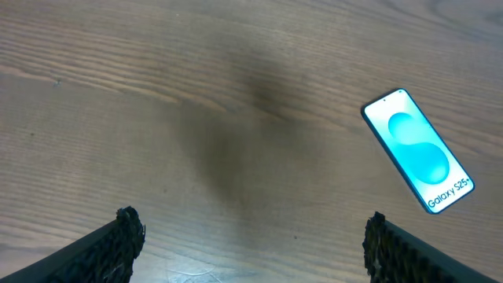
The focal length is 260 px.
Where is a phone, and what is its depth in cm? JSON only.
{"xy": [438, 181], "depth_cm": 31.8}
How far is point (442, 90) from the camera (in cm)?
36.9
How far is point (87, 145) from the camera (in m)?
0.302
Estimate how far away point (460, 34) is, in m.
0.402
